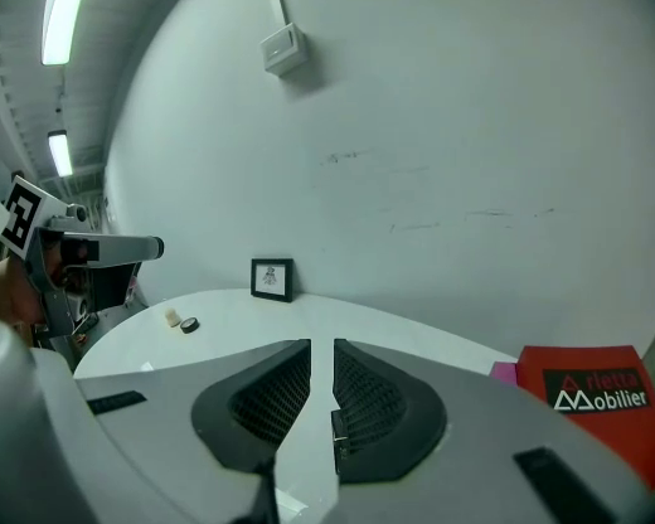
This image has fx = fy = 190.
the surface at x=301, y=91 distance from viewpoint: 12.1 in.
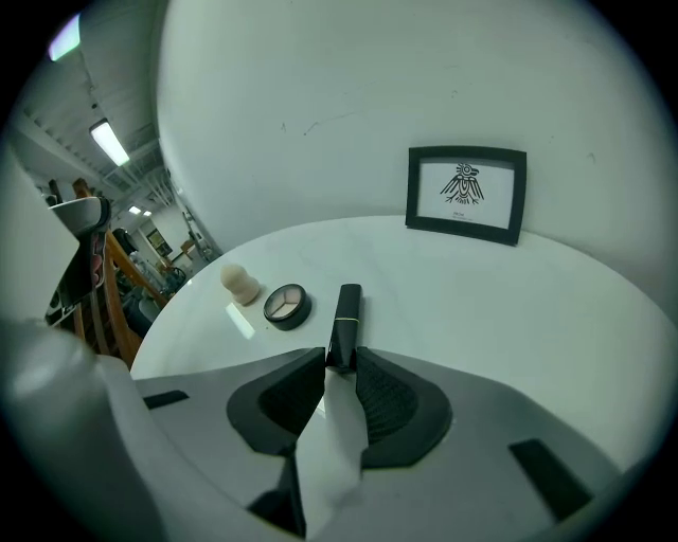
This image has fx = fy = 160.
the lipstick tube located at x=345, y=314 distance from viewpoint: 5.4 in.
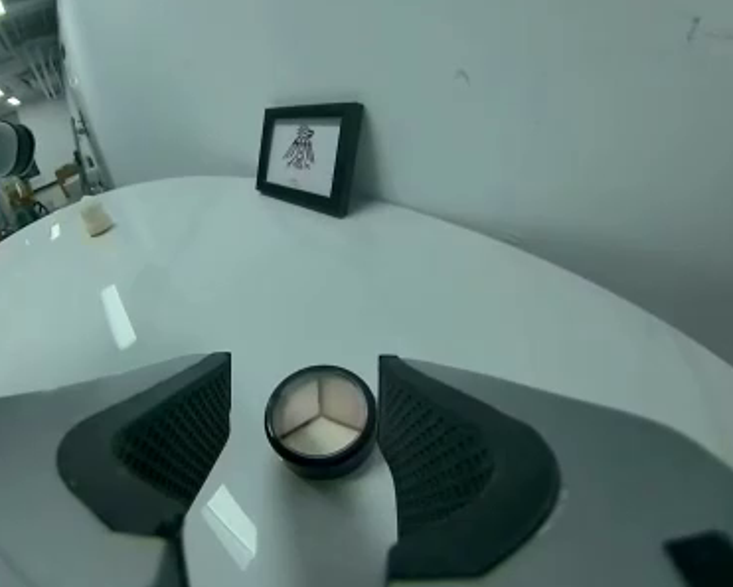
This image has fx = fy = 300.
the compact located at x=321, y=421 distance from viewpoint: 5.0 in.
